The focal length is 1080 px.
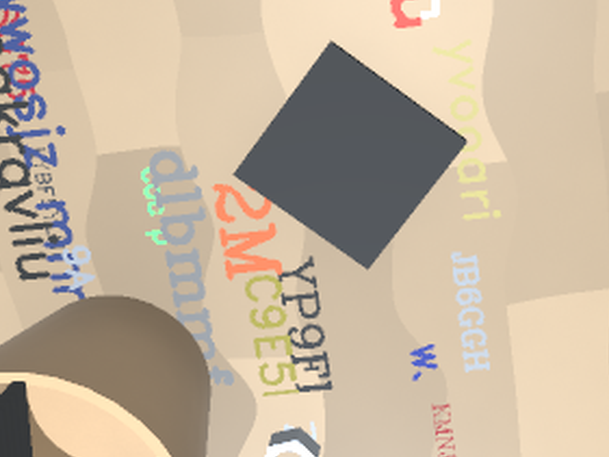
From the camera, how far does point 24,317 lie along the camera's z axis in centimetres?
35.0

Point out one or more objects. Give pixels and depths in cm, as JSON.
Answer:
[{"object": "tile", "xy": [350, 157], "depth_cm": 31.9}]

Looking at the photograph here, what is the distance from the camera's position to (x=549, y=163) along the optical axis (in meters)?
0.32

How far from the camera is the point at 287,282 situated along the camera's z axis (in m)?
0.34

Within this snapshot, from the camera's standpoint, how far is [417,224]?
1.072 ft
